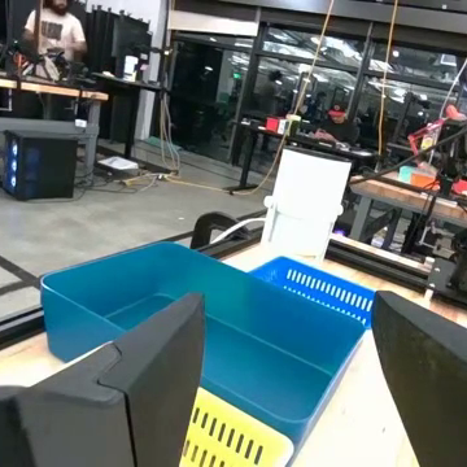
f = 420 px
How far forward, along the gripper's axis, is the yellow tray at (230, 441) from the tips of the jaws, in cm?
11.3 cm
right shift needed to reach the yellow tray at (230, 441)? Yes or no?
no
